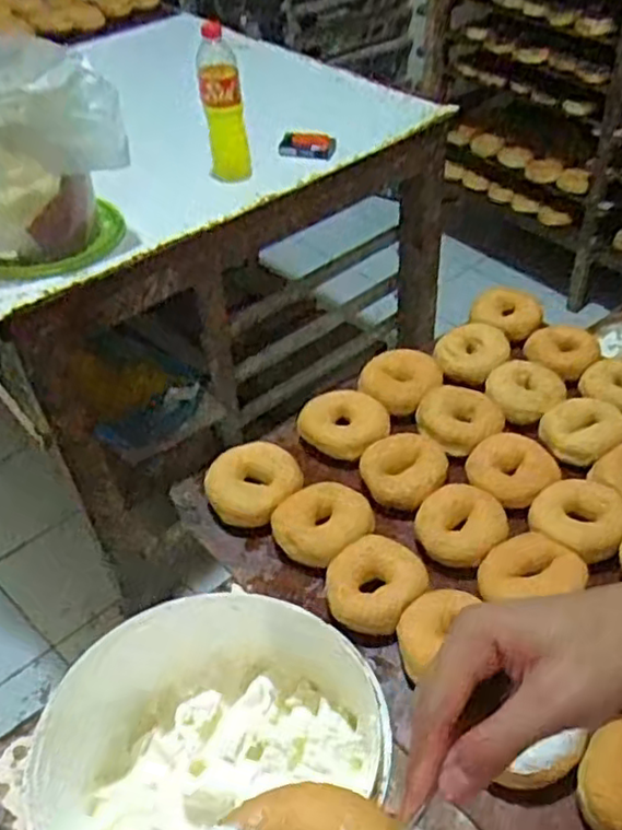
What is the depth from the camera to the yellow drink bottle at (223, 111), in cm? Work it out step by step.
Edge pixels: (210, 20), (232, 183)
Real size parallel to the image plane ≈ 27.3 cm
Size in pixels = √((232 − 210)² + (183 − 20)²) = 164 px
Focal length ≈ 740 px
Distance = focal length × real size / size in pixels = 740 × 27.3 / 164 = 123.2 cm
